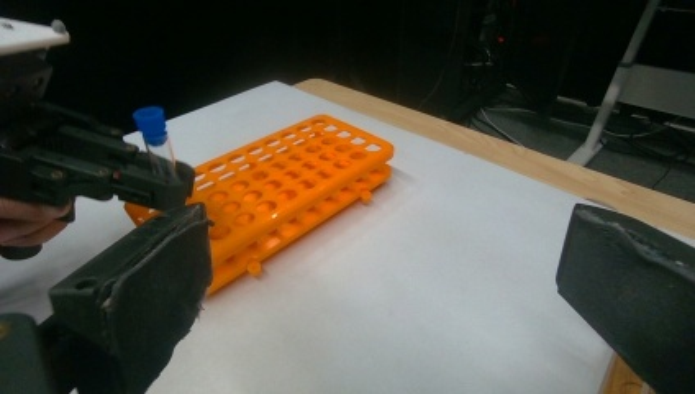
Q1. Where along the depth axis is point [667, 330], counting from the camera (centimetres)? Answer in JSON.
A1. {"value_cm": 6.3}

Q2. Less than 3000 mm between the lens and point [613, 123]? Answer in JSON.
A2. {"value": true}

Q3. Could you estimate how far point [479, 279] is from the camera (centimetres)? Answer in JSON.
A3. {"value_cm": 29.4}

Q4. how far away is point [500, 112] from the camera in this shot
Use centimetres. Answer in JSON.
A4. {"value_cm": 191.7}

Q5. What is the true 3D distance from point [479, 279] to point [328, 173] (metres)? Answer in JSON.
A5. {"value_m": 0.165}

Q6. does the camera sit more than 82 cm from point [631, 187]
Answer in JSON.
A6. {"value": false}

